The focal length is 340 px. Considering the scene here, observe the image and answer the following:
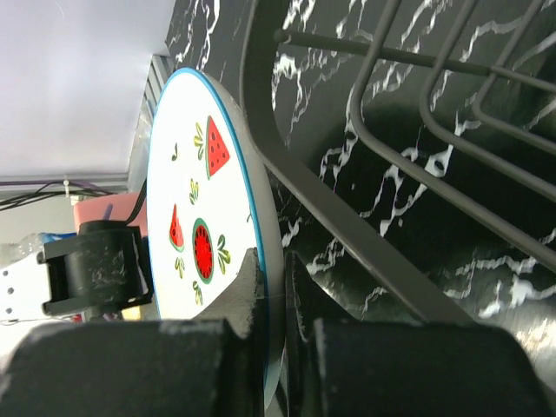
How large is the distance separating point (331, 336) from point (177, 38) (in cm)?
46.6

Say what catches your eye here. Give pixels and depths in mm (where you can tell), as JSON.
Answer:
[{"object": "black arm segment", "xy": [95, 266], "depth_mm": 302}, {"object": "grey wire dish rack", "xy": [347, 217]}, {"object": "black white-veined tabletop", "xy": [216, 34], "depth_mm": 340}]

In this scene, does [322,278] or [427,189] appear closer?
[427,189]

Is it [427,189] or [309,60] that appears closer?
[427,189]

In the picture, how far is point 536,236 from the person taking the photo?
0.452 feet

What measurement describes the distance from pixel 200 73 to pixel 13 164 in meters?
0.587

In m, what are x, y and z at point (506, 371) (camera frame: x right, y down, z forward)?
(0.020, 0.014, 0.030)

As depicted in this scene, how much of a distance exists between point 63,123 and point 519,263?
0.621 meters

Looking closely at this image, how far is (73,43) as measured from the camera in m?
0.441

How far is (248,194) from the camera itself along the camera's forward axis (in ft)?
0.378

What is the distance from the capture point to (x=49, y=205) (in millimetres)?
746

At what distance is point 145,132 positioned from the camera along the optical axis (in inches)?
21.67

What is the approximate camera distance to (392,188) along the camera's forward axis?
7.52 inches

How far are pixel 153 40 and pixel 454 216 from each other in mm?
481

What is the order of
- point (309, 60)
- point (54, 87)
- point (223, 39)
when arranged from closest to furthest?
point (309, 60), point (223, 39), point (54, 87)

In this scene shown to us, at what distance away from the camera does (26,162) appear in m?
0.574

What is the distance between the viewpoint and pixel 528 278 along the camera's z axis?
0.141 meters

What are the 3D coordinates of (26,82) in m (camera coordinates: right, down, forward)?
(-0.351, -0.178, 0.463)
